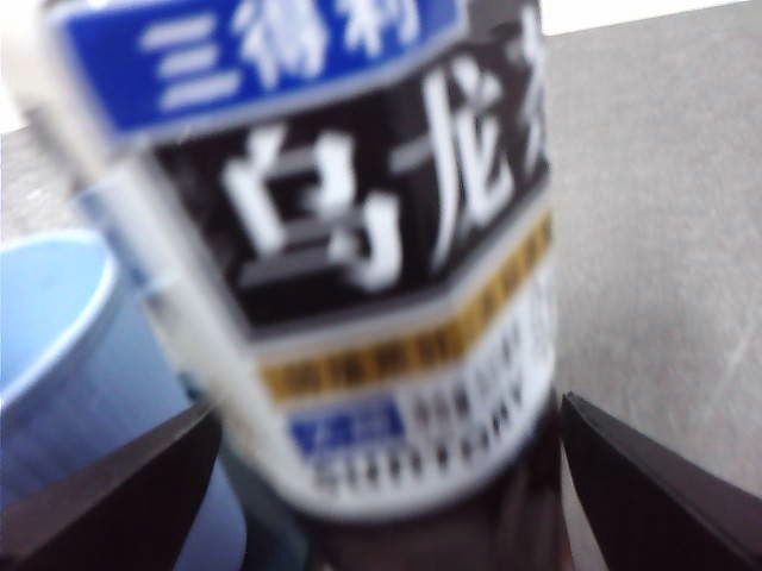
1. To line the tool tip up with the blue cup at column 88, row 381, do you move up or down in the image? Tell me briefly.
Up, as the camera sees it.
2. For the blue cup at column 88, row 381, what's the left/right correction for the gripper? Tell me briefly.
0.066 m left to line up with the blue cup at column 88, row 381.
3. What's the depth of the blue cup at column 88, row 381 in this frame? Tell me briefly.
It's about 0.116 m away.
